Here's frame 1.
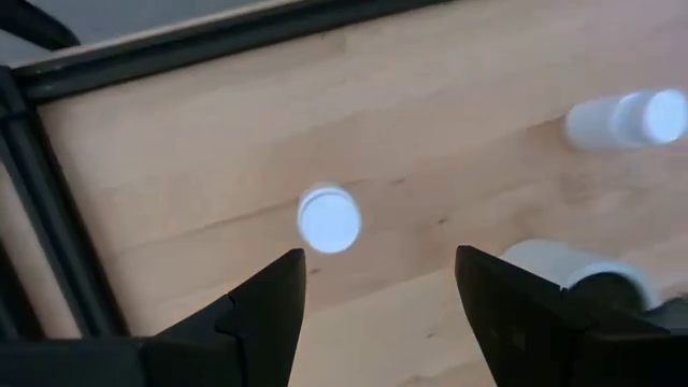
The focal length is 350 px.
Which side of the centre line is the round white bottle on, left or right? right
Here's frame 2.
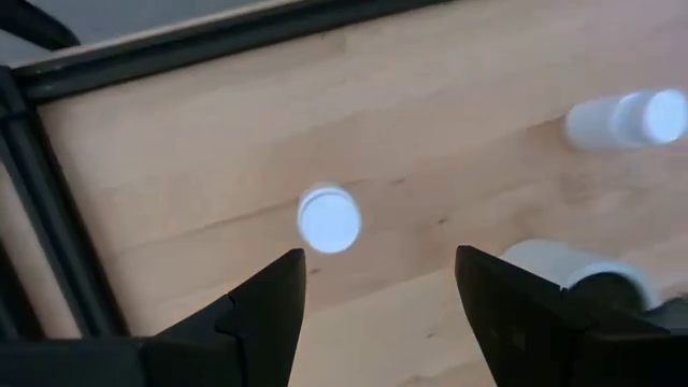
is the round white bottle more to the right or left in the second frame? right
